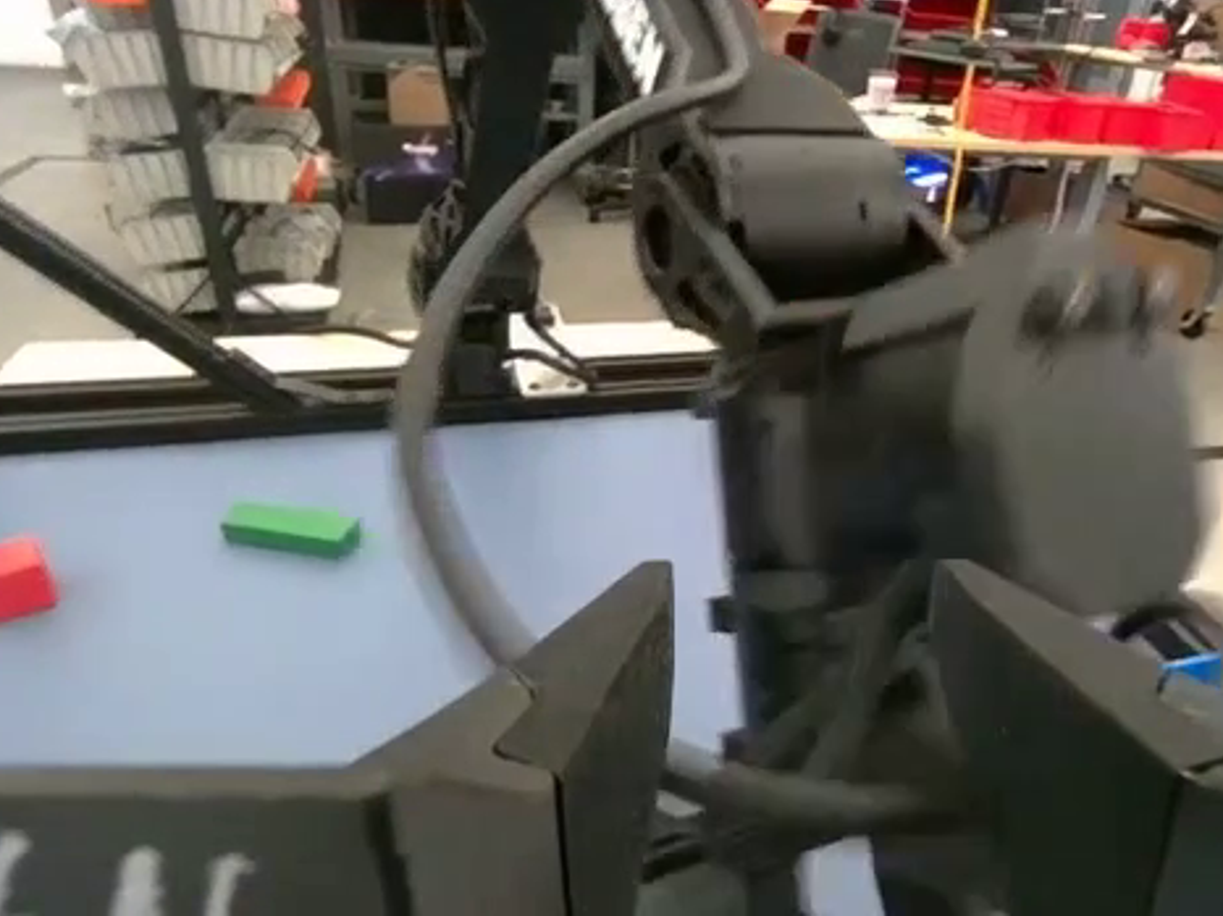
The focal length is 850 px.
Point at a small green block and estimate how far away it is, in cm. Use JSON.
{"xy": [316, 534], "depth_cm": 48.9}
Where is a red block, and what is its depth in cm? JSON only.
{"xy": [9, 576], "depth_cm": 41.9}
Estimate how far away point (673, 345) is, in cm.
77.9
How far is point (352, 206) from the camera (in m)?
3.581
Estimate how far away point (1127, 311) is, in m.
0.170
